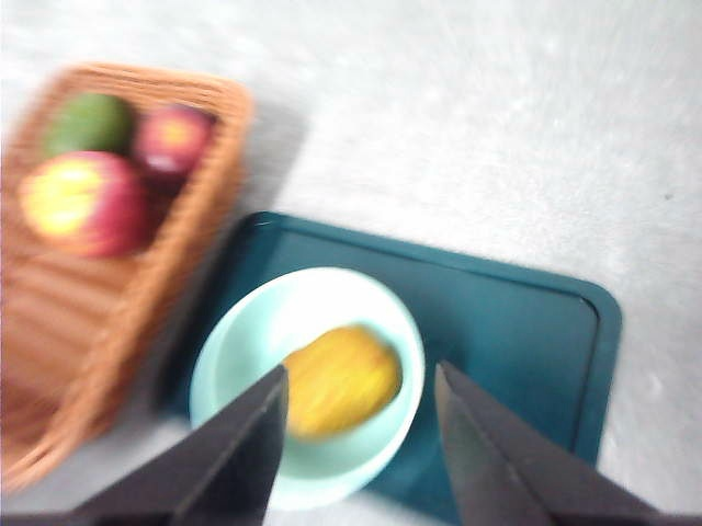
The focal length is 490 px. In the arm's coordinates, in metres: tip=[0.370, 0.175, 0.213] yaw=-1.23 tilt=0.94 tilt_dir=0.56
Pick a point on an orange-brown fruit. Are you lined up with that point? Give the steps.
Orange-brown fruit: at (341, 379)
Spot straight below the gripper: (449, 477)
Gap right in the image ≈ -0.048 m
Gap up in the image ≈ 0.044 m
Image right, in the arm's axes = (cos(yaw), sin(yaw)) = (cos(-1.23), sin(-1.23)) = (0.334, -0.942)
Image up, in the arm's axes = (-sin(yaw), cos(yaw)) = (0.942, 0.334)
Move = gap right * image right + gap up * image up = -0.048 * (0.334, -0.942) + 0.044 * (0.942, 0.334) = (0.025, 0.060) m
New position = tip + move = (0.370, 0.175) + (0.025, 0.060) = (0.395, 0.235) m
Length of the move = sqrt(0.025^2 + 0.060^2) = 0.065 m
Lined up (within 0.02 m)? 0.065 >= 0.02, so no
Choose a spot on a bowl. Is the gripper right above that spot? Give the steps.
Bowl: at (236, 367)
Spot straight below the gripper: (449, 477)
Gap right in the image ≈ -0.112 m
Gap up in the image ≈ 0.056 m
Image right, in the arm's axes = (cos(yaw), sin(yaw)) = (cos(-1.23), sin(-1.23)) = (0.334, -0.942)
Image up, in the arm's axes = (-sin(yaw), cos(yaw)) = (0.942, 0.334)
Move = gap right * image right + gap up * image up = -0.112 * (0.334, -0.942) + 0.056 * (0.942, 0.334) = (0.015, 0.124) m
New position = tip + move = (0.370, 0.175) + (0.015, 0.124) = (0.385, 0.299) m
Length of the move = sqrt(0.015^2 + 0.124^2) = 0.125 m
Lined up (within 0.02 m)? 0.125 >= 0.02, so no
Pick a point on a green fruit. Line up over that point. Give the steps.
Green fruit: at (93, 123)
Spot straight below the gripper: (449, 477)
Gap right in the image ≈ -0.228 m
Gap up in the image ≈ 0.234 m
Image right, in the arm's axes = (cos(yaw), sin(yaw)) = (cos(-1.23), sin(-1.23)) = (0.334, -0.942)
Image up, in the arm's axes = (-sin(yaw), cos(yaw)) = (0.942, 0.334)
Move = gap right * image right + gap up * image up = -0.228 * (0.334, -0.942) + 0.234 * (0.942, 0.334) = (0.144, 0.293) m
New position = tip + move = (0.370, 0.175) + (0.144, 0.293) = (0.514, 0.468) m
Length of the move = sqrt(0.144^2 + 0.293^2) = 0.326 m
Lined up before moving (within 0.02 m)? 0.326 >= 0.02, so no
